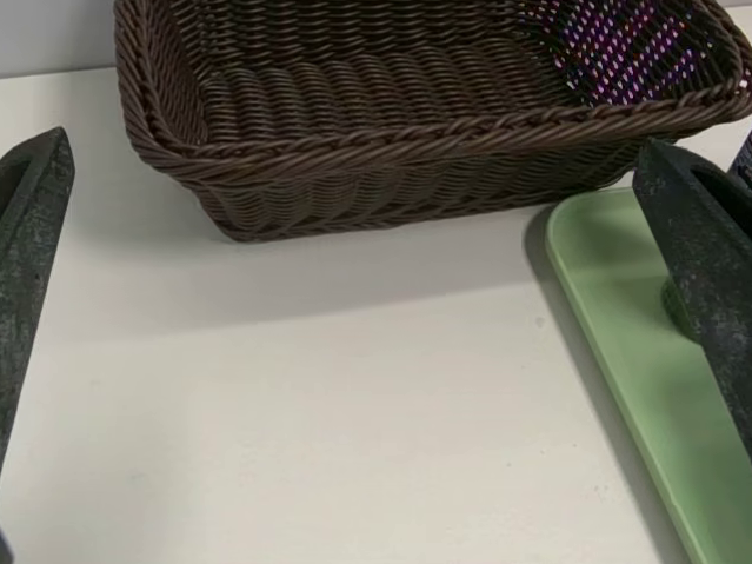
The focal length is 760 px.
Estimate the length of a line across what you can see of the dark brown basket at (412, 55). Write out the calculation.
Physical size ≈ 29.4 cm
Edges: (121, 86), (729, 19)
Apparent size = √((729 - 121)² + (86 - 19)²) = 612 px
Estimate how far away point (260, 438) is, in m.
0.334
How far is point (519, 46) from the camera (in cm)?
49.7
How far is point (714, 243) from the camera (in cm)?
9.9
